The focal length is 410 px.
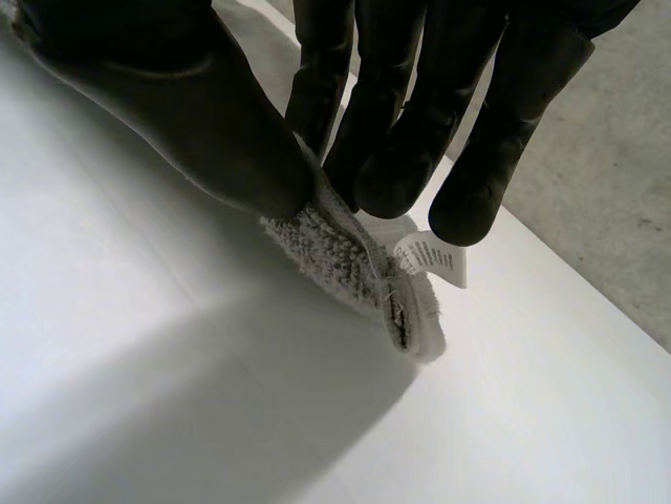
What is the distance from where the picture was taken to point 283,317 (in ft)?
0.766

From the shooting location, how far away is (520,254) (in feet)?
1.730

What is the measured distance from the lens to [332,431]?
0.204m

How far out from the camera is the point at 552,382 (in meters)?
0.341

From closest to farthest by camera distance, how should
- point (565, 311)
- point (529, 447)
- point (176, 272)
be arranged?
point (176, 272)
point (529, 447)
point (565, 311)

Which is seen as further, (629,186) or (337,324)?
(629,186)

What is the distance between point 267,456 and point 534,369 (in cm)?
25.3

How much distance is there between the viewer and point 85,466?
0.147 m

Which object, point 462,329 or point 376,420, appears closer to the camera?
point 376,420

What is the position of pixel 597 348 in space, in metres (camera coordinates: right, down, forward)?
(0.286, 0.107, 0.442)

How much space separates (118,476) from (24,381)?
5.1 cm

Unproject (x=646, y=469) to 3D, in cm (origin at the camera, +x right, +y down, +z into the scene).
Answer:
(24.8, 17.4, 32.4)

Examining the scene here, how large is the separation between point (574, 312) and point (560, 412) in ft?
0.663

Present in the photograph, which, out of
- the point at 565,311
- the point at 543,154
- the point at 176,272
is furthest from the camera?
the point at 543,154

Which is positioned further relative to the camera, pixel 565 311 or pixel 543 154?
pixel 543 154

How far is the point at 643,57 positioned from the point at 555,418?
0.466 m

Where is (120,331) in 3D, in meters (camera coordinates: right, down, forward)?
(-0.095, 0.037, 0.184)

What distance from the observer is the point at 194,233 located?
0.241 meters

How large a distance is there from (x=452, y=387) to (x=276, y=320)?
128 millimetres

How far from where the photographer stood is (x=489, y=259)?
1.491 feet

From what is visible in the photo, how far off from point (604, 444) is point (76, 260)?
38.4 centimetres

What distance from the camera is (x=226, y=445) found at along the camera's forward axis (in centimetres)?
17.5

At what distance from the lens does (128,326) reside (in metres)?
0.187
